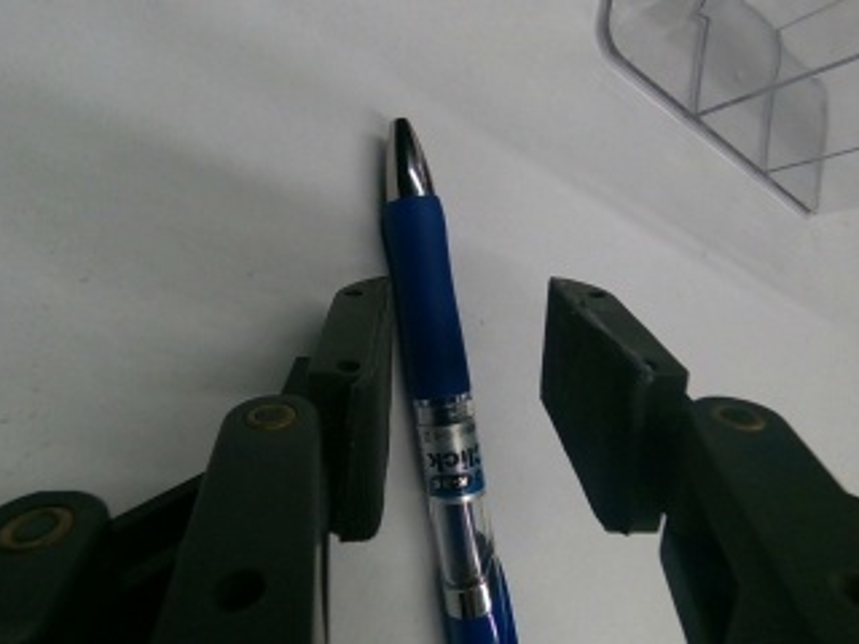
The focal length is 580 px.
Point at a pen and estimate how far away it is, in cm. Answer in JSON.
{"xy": [473, 591], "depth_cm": 10.2}
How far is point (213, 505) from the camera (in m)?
0.056
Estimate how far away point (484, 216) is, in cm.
13.4
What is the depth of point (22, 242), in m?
0.086
